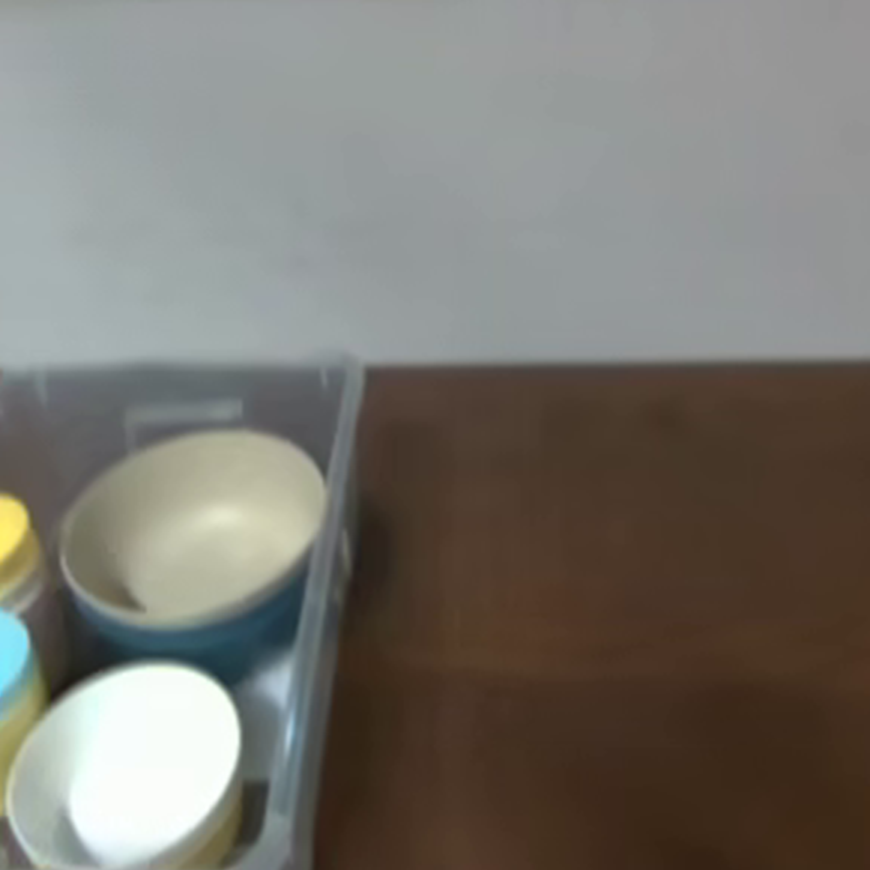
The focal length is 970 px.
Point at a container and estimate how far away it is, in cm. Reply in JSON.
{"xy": [4, 665], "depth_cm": 52.4}
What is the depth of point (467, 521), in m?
0.736
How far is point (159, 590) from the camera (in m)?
0.660
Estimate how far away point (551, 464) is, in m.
0.781
